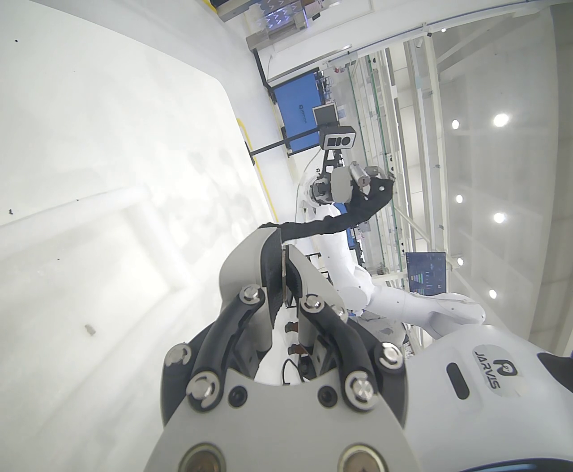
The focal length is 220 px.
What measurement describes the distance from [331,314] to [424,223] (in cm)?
577.5

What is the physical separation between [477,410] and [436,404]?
61 millimetres

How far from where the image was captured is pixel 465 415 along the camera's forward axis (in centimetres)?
30.1

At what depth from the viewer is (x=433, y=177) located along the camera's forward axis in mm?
4121

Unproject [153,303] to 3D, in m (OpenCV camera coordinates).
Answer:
(-0.157, 0.074, 0.260)

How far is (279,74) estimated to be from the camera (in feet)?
11.901

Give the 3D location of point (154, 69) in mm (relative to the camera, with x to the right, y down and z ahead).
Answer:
(-231, -320, 372)

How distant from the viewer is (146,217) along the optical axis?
26.9 cm

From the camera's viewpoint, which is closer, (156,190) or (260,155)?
(156,190)

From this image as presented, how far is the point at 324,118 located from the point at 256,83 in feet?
6.348

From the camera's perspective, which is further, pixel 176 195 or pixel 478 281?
pixel 478 281

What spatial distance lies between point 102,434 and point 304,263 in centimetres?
25.4

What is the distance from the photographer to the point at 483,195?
3309 mm

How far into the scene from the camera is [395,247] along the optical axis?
5.234 m

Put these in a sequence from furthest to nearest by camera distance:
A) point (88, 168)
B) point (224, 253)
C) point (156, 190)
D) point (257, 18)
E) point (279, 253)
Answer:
point (257, 18), point (224, 253), point (156, 190), point (88, 168), point (279, 253)

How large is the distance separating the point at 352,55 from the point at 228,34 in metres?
1.923

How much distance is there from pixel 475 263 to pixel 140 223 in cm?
525.3

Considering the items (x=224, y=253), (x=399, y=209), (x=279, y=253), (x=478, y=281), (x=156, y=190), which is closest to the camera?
(x=279, y=253)

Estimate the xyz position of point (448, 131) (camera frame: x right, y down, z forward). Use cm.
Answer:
(304.2, -203.0, 369.2)

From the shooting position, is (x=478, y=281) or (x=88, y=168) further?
(x=478, y=281)

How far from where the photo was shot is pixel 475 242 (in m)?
3.720

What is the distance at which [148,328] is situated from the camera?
24.6cm

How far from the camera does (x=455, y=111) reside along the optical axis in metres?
3.384
